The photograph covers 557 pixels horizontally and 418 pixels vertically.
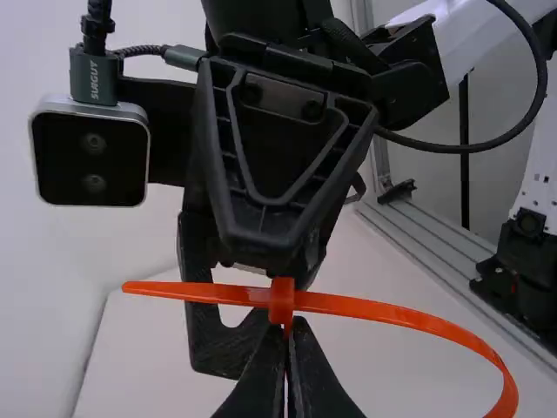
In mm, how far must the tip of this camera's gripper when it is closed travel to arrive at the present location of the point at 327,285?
614

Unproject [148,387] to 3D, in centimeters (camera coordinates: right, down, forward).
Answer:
(-23.4, 29.6, 57.1)

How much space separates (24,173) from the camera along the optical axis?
0.722 m

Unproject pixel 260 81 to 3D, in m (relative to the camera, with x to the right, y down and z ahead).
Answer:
(-0.009, -0.046, 0.119)

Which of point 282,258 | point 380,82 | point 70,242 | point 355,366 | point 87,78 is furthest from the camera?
point 70,242

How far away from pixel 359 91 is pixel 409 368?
469mm

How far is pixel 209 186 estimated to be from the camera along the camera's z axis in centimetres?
8.2

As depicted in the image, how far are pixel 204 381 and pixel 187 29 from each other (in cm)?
68.2

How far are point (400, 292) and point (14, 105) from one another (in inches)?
32.77

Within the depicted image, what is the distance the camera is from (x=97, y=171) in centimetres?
14.4

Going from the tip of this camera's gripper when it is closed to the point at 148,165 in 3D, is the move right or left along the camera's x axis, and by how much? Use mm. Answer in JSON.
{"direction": "left", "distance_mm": 62}

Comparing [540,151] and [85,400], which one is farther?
[85,400]

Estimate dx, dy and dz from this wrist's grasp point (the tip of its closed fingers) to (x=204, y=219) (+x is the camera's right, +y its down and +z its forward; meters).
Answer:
(-0.036, -0.031, 0.055)

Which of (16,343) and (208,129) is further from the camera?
(16,343)

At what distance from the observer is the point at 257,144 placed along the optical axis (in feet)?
0.406

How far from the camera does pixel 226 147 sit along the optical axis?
0.095 m

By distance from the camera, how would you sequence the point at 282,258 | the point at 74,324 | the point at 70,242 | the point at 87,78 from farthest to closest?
the point at 70,242, the point at 74,324, the point at 87,78, the point at 282,258

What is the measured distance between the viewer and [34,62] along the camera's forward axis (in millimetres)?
648

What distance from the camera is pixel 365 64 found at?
210 mm

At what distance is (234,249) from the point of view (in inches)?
2.81

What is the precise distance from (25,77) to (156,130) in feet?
2.324

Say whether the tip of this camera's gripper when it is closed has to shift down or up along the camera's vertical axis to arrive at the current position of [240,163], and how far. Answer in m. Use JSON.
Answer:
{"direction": "up", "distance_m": 0.046}

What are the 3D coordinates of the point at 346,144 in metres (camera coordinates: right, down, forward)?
(0.019, -0.021, 0.105)

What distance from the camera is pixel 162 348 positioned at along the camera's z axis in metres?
0.644

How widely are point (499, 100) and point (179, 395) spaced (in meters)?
0.976

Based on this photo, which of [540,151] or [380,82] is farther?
[540,151]

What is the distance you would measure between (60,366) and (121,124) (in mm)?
650
